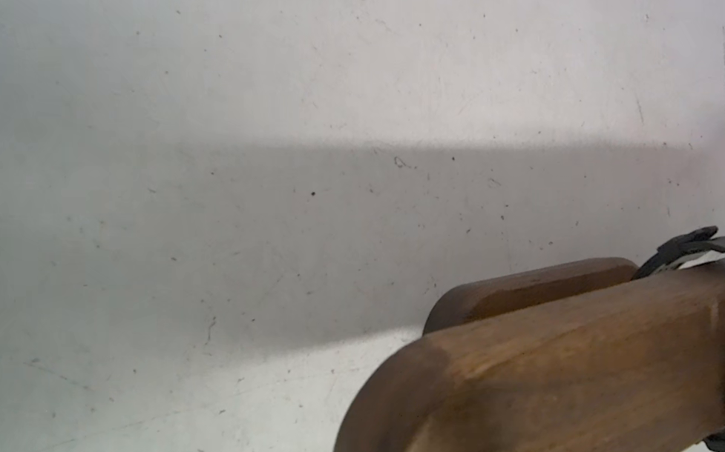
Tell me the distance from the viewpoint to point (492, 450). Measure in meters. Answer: Around 0.103 meters.
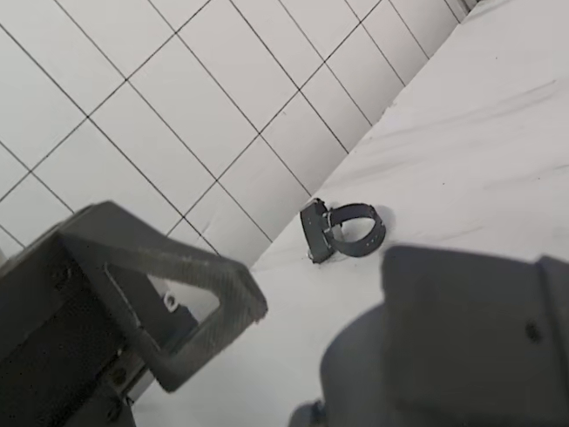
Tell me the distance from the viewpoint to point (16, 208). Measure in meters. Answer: Around 0.696 meters.
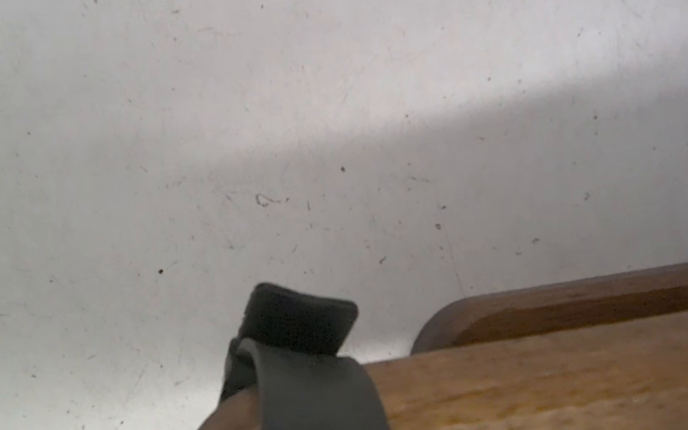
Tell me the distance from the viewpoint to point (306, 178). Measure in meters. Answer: Around 0.225 meters.
